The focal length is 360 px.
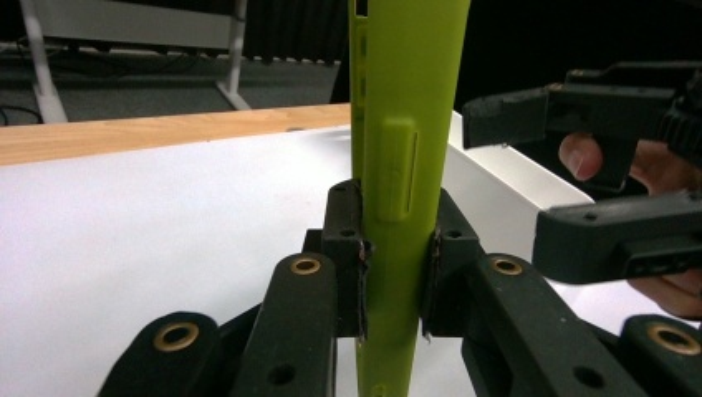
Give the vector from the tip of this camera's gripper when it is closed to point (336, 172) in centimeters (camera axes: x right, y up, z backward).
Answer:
(-2.7, 4.0, -33.1)

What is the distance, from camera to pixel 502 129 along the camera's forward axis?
0.176 meters

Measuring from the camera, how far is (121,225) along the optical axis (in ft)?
0.949

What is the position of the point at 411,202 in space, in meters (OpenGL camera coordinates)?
(0.010, -0.001, -0.060)

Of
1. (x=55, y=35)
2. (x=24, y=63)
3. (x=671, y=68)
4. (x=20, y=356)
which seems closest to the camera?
(x=671, y=68)

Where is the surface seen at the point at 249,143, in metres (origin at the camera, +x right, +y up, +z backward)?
(-0.125, 0.069, -0.442)

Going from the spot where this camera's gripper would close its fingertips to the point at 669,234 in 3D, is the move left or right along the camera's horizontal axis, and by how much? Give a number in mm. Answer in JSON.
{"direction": "right", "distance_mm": 75}

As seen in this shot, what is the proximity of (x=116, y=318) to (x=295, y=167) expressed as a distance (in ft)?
0.797

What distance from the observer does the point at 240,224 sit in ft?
1.086

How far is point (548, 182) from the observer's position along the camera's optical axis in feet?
1.313

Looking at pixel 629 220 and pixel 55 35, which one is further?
pixel 55 35

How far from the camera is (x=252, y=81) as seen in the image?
211.7cm

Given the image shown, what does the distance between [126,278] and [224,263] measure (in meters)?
0.068

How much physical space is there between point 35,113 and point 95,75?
425mm

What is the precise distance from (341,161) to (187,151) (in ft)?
0.602

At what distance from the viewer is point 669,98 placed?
0.142 meters

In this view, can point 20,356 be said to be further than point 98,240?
No

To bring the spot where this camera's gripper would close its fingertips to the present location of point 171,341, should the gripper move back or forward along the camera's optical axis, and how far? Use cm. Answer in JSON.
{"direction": "back", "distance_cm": 5.7}

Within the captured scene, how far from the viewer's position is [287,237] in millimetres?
335

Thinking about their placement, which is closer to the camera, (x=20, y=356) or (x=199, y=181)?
(x=20, y=356)

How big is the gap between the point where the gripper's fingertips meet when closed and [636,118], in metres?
0.125

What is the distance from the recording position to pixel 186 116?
1.579 ft

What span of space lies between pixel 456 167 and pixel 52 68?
194.1cm

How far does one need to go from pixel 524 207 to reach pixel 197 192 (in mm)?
311

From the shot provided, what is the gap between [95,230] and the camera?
0.914 feet

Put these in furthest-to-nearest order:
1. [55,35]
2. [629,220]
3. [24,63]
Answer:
[24,63]
[55,35]
[629,220]

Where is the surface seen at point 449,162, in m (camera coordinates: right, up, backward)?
(0.104, 0.038, -0.380)
